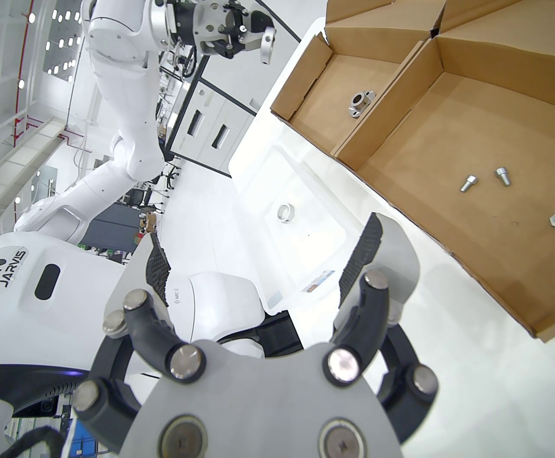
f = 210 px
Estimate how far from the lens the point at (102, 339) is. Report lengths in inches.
Around 13.5 inches

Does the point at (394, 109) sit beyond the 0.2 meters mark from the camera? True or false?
True

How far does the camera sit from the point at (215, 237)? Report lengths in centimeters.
Around 271.4 centimeters

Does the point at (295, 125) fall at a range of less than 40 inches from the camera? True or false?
True

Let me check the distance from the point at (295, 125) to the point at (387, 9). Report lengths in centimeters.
Around 30.5 centimeters

